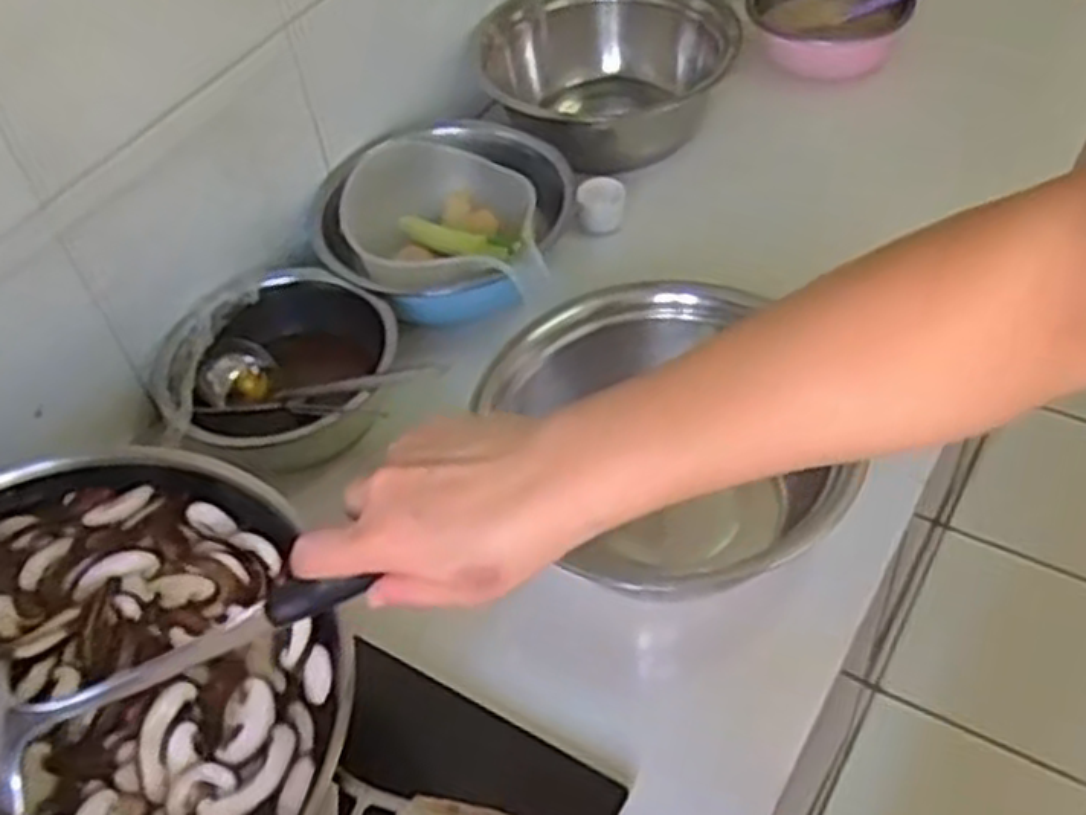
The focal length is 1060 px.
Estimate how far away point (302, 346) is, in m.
0.816
